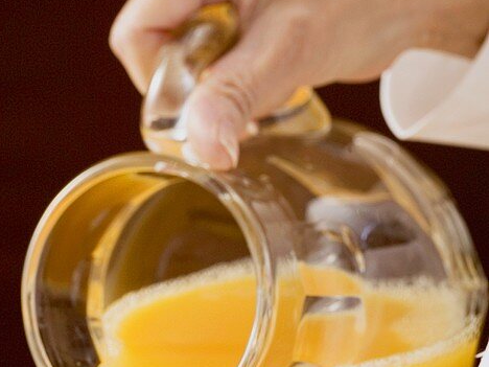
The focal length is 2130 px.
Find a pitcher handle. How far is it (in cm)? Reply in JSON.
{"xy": [189, 73], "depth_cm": 80.4}
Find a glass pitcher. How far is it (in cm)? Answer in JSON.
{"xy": [263, 289], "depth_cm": 83.2}
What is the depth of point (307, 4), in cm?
81.2
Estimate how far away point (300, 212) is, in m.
0.853
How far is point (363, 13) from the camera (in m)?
0.825
